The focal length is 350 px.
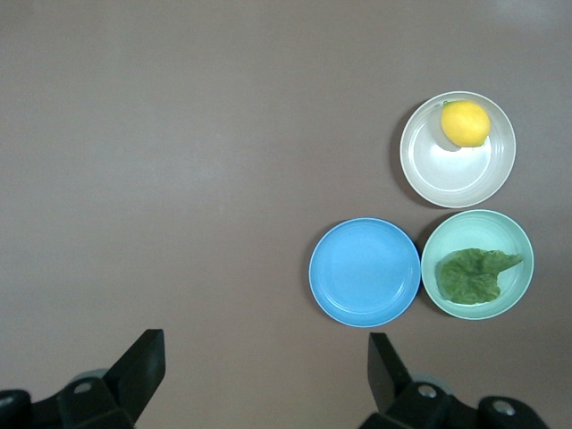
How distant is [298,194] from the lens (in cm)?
62.6

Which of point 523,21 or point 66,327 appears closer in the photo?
point 523,21

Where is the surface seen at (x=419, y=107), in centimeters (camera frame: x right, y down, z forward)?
(22.2, -18.8, 58.5)

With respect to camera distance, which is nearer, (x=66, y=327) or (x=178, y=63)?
(x=178, y=63)

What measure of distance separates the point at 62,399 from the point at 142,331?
0.612 meters

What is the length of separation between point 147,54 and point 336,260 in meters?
0.501

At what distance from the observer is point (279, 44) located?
1.986 feet

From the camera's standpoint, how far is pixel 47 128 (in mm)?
627

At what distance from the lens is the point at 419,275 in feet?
2.013

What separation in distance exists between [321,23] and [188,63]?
245 mm

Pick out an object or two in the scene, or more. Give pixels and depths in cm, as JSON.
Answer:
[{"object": "mint plate", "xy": [522, 258], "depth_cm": 61.0}, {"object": "lemon", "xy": [466, 122], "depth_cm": 56.3}, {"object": "lettuce", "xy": [475, 275], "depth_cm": 60.7}, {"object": "beige plate", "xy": [450, 175], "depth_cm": 61.0}, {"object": "blue plate", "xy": [365, 272], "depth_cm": 63.0}]

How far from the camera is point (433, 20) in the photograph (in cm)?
59.5

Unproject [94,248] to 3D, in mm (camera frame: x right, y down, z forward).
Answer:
(-364, 57, 643)

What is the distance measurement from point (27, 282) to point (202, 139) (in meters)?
0.432

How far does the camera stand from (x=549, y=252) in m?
0.622

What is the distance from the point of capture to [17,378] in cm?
66.8

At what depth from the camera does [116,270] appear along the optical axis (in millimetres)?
646
